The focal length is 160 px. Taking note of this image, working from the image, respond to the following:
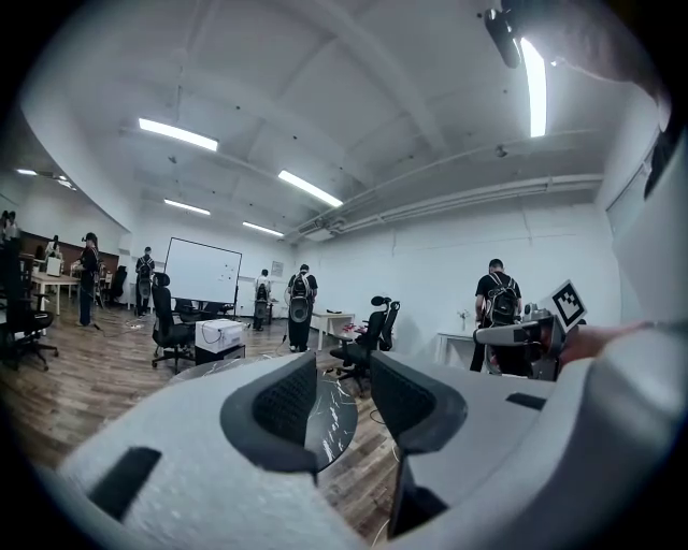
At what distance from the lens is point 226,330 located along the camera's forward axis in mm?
1325

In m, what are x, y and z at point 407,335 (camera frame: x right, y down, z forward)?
(1.227, 1.195, 2.851)

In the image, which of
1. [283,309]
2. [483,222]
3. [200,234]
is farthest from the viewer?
[283,309]

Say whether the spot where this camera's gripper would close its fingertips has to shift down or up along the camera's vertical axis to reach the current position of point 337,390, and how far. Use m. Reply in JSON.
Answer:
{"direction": "down", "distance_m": 0.503}

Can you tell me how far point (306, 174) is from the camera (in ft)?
10.42

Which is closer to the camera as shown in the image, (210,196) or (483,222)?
(483,222)

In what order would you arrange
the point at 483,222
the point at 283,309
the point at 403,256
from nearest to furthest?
1. the point at 483,222
2. the point at 403,256
3. the point at 283,309

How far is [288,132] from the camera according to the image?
2.14 metres

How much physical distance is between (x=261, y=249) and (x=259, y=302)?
2425 millimetres

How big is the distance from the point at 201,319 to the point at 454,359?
4.44 metres

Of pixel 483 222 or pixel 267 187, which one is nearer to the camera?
pixel 483 222

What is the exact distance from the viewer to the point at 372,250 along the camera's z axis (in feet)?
12.59

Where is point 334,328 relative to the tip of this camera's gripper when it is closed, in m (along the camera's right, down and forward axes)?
(-0.244, 1.453, 4.168)

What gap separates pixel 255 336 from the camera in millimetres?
3421

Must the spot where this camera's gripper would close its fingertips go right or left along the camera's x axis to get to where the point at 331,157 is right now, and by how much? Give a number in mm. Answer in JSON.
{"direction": "left", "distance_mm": 234}

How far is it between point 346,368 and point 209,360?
189.1 cm

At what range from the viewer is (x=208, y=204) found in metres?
3.64

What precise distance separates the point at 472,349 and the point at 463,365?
301mm

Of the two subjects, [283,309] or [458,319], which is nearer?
[458,319]

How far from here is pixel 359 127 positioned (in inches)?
84.08

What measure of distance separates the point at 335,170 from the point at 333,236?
7.245 ft

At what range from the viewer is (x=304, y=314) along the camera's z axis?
9.380ft

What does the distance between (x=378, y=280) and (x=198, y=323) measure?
3214 mm

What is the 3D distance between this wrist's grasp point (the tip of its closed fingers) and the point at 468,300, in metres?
2.96

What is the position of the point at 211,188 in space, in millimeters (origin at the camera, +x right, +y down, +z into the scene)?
(-3426, -2201, 3216)

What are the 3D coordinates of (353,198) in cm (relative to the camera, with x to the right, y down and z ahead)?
(19.2, -149.9, 305.1)

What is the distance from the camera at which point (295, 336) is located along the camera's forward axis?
9.556ft
